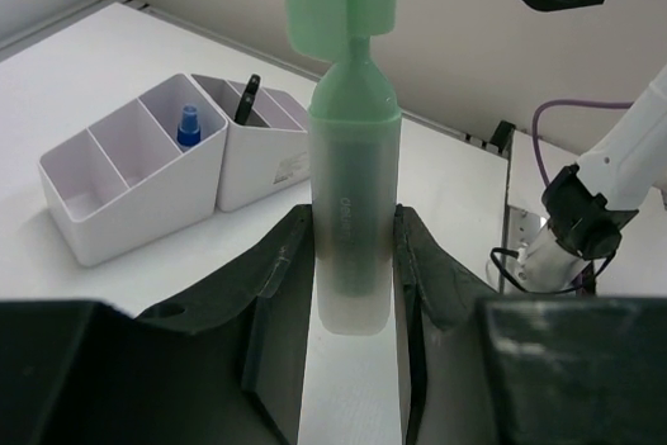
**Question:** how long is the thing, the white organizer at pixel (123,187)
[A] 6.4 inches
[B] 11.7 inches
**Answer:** [B]

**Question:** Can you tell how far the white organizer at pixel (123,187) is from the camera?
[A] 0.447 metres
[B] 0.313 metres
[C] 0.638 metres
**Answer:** [A]

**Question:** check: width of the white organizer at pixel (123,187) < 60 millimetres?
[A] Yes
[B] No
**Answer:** [B]

